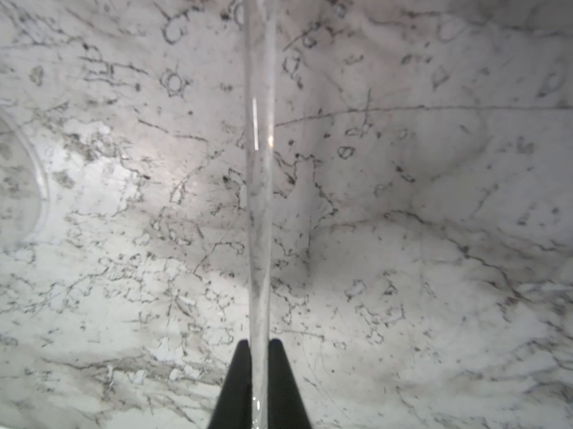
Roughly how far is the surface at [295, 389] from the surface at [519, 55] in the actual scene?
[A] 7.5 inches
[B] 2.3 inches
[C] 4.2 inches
[C] 4.2 inches
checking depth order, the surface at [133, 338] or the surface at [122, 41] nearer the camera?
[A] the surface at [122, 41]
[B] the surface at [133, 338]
[A] the surface at [122, 41]
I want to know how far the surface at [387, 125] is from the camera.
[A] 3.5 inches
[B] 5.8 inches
[A] 3.5 inches
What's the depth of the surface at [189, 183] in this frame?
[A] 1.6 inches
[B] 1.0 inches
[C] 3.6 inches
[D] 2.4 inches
[C] 3.6 inches
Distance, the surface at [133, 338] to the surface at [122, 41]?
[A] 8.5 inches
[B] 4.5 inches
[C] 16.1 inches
[B] 4.5 inches
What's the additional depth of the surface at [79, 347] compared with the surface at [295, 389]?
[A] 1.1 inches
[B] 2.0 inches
[B] 2.0 inches
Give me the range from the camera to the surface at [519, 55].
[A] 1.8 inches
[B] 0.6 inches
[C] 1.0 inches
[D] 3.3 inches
[D] 3.3 inches
